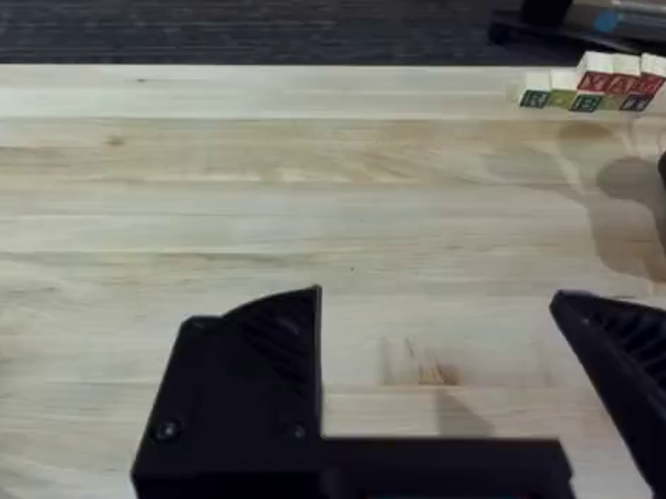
Query: Where along the depth axis is the spot at pixel [115, 101], counting from the camera?
Result: 0.656 m
Query: How far into the scene is the spot at pixel [33, 19], counting from the camera?
Result: 2.049 m
Query: How far is the spot at pixel [576, 274] from me, looking through this camera?
Result: 0.541 m
Query: what depth is the spot at pixel [51, 226] at
Result: 0.570 m
Query: is the spot at pixel [241, 207] more distant from the lens than the spot at pixel [422, 43]
True or false?
Result: false
